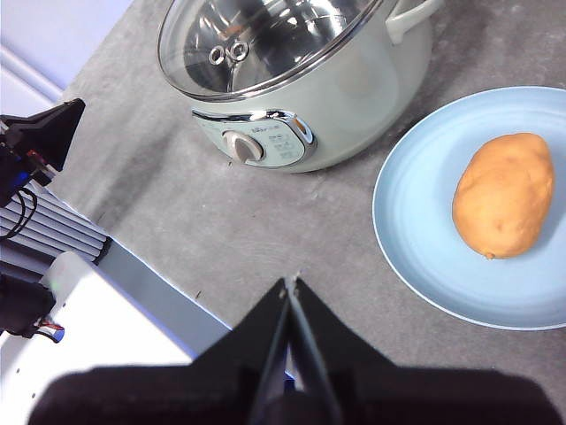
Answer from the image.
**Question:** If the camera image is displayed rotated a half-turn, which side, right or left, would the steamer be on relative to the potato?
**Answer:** right

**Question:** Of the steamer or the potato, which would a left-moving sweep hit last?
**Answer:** the steamer

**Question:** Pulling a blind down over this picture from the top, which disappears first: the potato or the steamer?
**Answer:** the steamer

